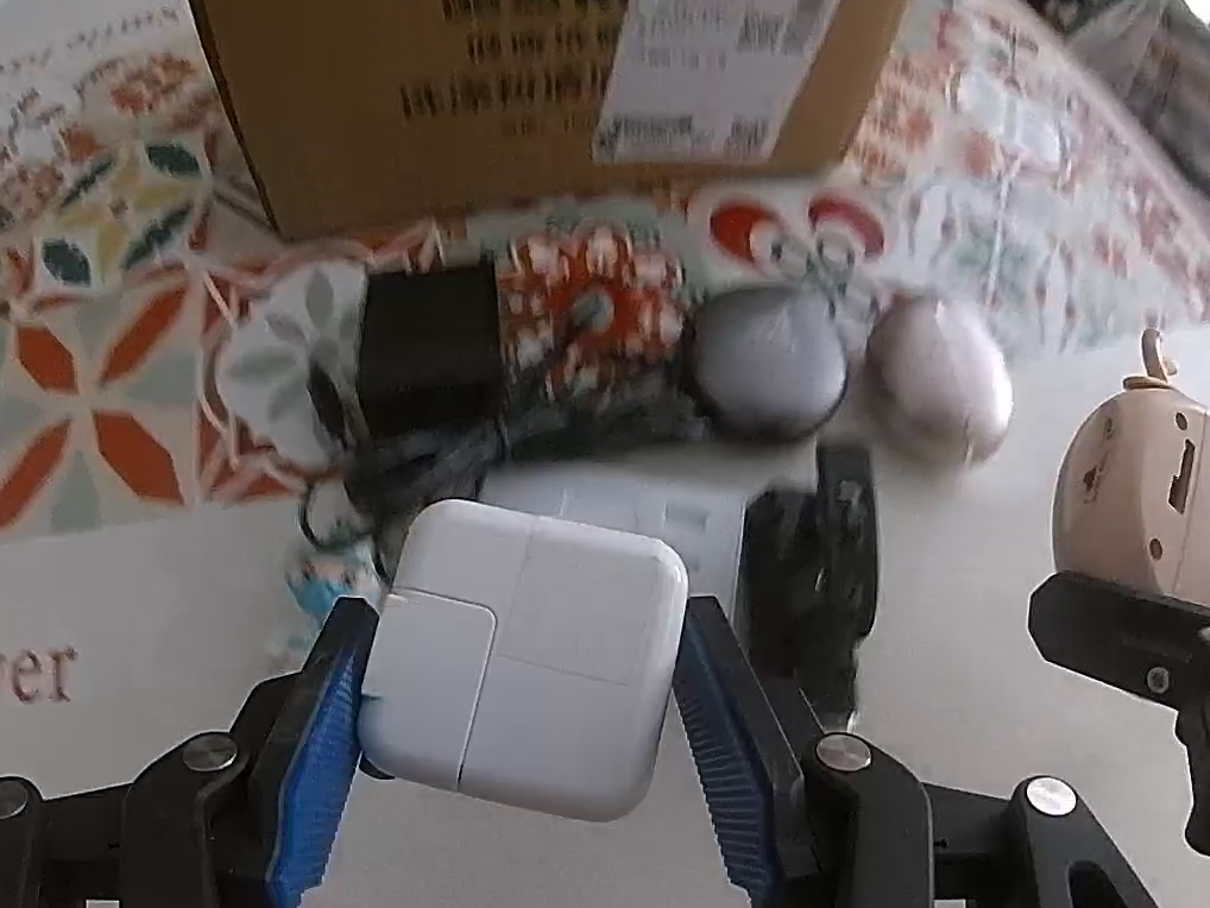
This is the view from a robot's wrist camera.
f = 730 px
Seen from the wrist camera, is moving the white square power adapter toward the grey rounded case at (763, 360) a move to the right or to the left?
right
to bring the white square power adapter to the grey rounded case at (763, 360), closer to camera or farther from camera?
farther
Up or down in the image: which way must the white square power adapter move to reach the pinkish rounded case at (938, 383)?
up
